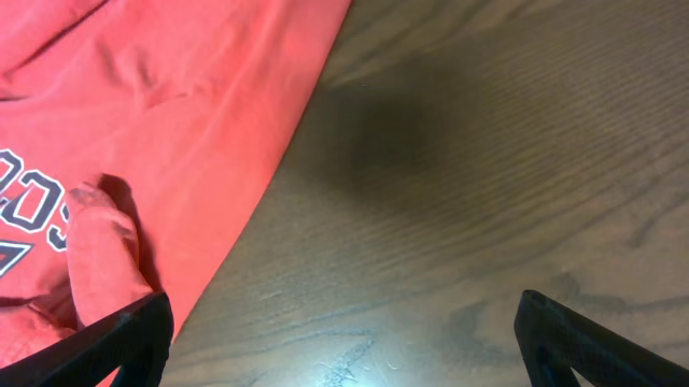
Need to know: does aligning with the T-shirt at column 156, row 87 require a leftward move of the jaws? Return JSON. -> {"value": true}
0.5 meters forward along the gripper axis — would that still leave it short of the T-shirt at column 156, row 87? Return JSON. -> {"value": false}
Need the vertical delta between the gripper's pointing axis and the T-shirt at column 156, row 87 in tool coordinates. (in m) Return JSON. Count down as positive. -> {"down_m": -0.031}
